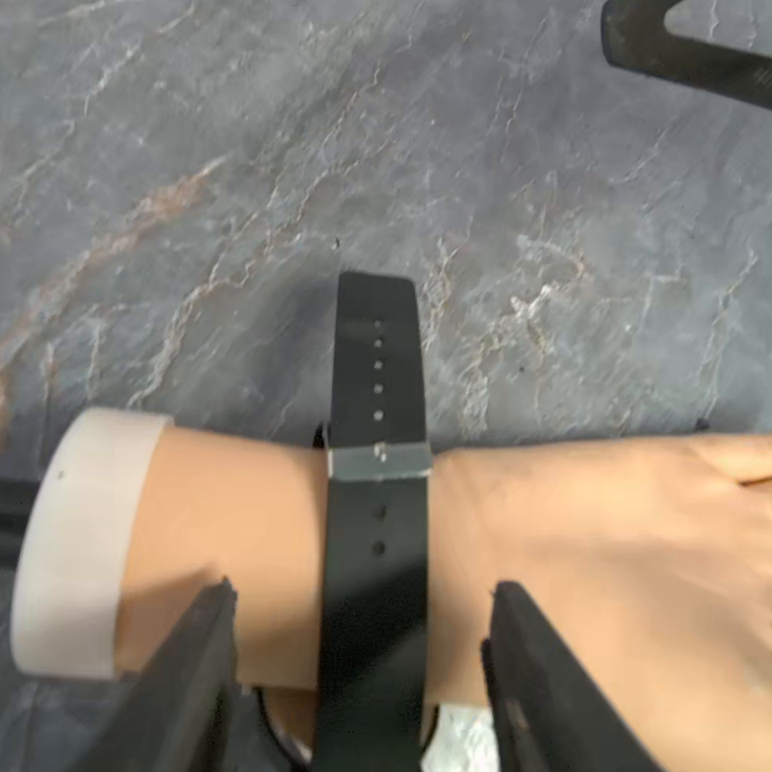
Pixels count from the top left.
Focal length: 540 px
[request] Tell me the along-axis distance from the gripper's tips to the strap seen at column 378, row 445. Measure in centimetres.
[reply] 2.3 centimetres
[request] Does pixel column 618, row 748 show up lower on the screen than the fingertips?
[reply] yes
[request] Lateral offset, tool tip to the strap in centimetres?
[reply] right 0.6 centimetres
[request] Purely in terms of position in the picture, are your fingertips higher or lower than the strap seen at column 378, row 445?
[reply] lower
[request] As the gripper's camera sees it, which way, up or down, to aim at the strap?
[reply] up
